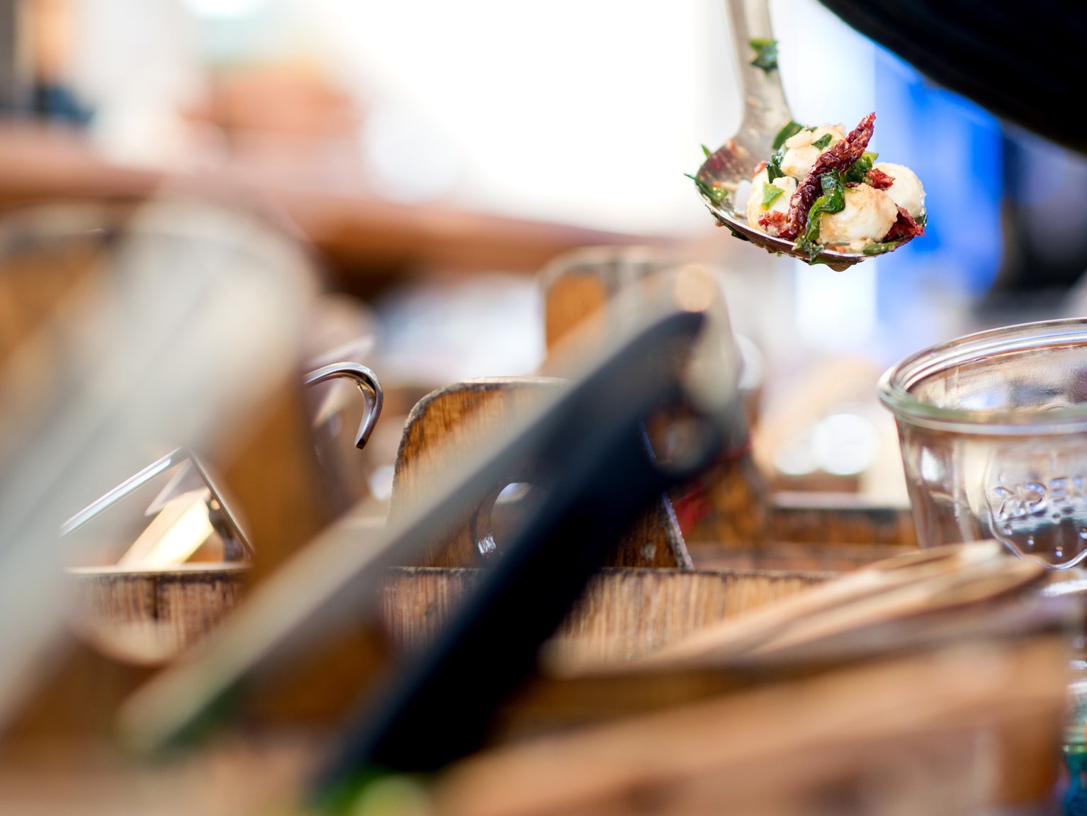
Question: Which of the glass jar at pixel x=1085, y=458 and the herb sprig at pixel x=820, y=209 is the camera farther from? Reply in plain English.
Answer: The herb sprig, I'd say.

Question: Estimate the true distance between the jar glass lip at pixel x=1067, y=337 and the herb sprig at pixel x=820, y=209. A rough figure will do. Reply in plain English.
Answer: They're about 8 cm apart.

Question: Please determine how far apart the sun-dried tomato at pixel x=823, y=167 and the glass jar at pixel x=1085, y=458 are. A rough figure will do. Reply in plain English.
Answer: roughly 12 cm

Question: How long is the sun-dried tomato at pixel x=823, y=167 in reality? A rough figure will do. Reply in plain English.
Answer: Probably 5 cm.

